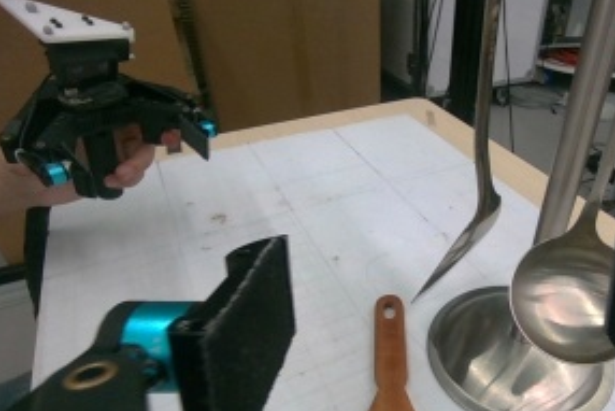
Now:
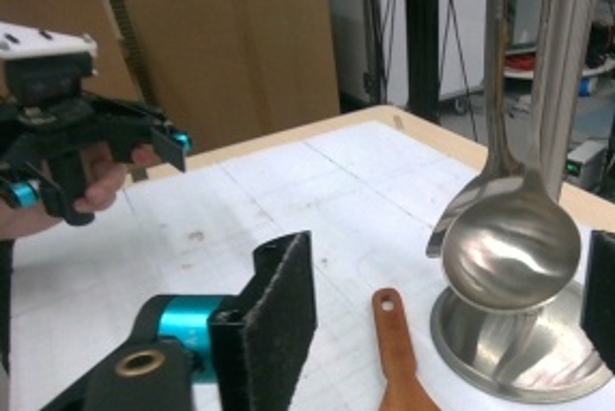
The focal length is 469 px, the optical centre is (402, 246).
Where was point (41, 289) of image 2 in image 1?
[71, 255]
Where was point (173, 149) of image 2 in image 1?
[198, 137]
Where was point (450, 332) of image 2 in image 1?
[445, 348]
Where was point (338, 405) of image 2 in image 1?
[328, 407]
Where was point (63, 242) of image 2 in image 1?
[94, 211]
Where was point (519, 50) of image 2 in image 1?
[569, 44]
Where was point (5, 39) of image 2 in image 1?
[49, 24]
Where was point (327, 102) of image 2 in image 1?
[368, 83]
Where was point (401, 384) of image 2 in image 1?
[389, 394]
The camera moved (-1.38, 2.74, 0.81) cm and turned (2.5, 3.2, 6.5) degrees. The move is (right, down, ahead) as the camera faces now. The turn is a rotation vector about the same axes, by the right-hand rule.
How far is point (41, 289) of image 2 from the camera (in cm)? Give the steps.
Same point in image 1: (71, 255)
Lens distortion: small
Corrected for the turn = (71, 255) rotated by (-2.5, -3.2, -6.5) degrees = (33, 317)
Parallax in y = 317 - 289 = 28 px
Pixels from centre = 317 - 246 = 71 px
Depth = (focal length * move down - pixels from centre * move ahead) / parallax = (469 * 2.74 - 71 * 0.81) / 28 = (1285.06 - 57.51) / 28 = 1227.55 / 28 = 43.8 cm
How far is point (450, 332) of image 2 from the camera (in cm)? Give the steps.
Same point in image 1: (445, 348)
Lens distortion: small
Corrected for the turn = (445, 348) rotated by (-2.5, -3.2, -6.5) degrees = (432, 365)
Parallax in y = 365 - 332 = 33 px
Pixels from centre = 365 - 246 = 119 px
Depth = (focal length * move down - pixels from centre * move ahead) / parallax = (469 * 2.74 - 119 * 0.81) / 33 = (1285.06 - 96.39) / 33 = 1188.67 / 33 = 36.0 cm
